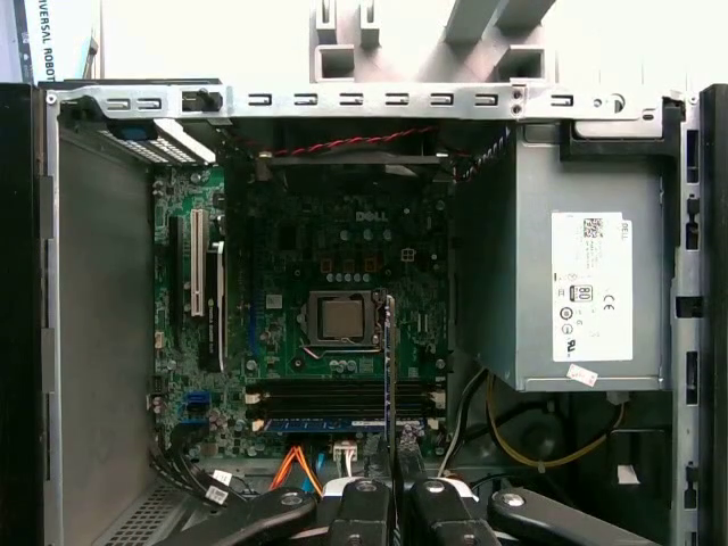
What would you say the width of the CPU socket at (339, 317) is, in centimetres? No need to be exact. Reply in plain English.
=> The true width of the CPU socket at (339, 317) is 6 centimetres.
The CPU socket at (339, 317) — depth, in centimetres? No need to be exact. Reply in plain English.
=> The distance between the lens and the CPU socket at (339, 317) is 37 centimetres.
